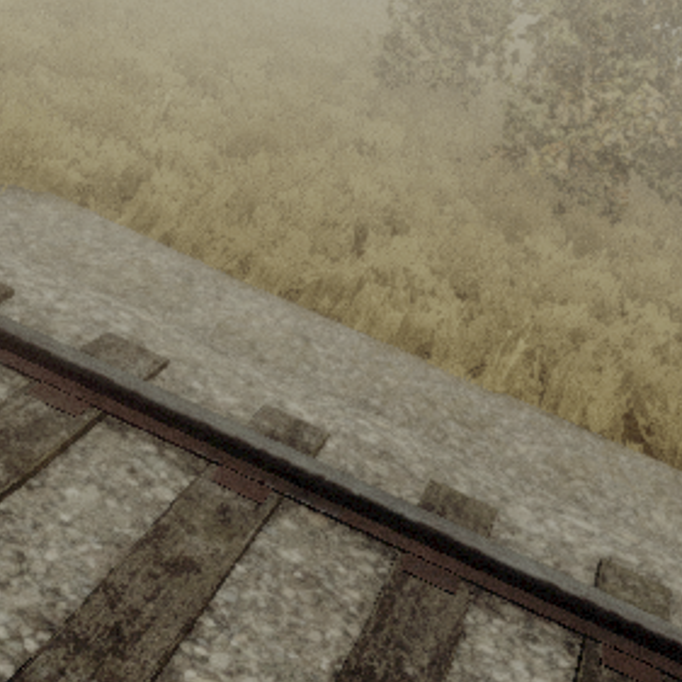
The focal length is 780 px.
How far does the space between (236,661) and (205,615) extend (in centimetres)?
25

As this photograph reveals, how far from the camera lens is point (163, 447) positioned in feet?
14.6

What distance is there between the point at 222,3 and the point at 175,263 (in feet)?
31.6

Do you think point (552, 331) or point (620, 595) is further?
point (552, 331)

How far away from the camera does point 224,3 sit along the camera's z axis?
14.0 metres

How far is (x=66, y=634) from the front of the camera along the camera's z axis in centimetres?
350

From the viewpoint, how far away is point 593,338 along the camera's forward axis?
7.48 metres

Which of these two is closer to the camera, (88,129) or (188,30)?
(88,129)

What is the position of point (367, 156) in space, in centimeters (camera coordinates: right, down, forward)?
(36, -244, 1018)

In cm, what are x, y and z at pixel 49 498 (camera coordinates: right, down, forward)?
(-124, 65, 407)

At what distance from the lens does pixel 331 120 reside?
1056 cm

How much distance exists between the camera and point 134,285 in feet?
19.2

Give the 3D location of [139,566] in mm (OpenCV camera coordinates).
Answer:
(-792, 906, 3795)

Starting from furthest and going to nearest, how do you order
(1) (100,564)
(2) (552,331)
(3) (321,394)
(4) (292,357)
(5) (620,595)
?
1. (2) (552,331)
2. (4) (292,357)
3. (3) (321,394)
4. (5) (620,595)
5. (1) (100,564)

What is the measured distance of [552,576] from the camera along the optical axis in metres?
3.94

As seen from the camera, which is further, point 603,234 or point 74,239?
point 603,234

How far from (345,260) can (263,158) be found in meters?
1.55

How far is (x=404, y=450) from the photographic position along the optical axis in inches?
191

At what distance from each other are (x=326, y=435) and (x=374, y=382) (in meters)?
0.94

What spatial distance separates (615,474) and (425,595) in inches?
79.2

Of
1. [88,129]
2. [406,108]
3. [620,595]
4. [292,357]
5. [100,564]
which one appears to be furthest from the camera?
[406,108]

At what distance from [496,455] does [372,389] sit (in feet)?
3.09

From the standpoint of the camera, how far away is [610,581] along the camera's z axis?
4240mm
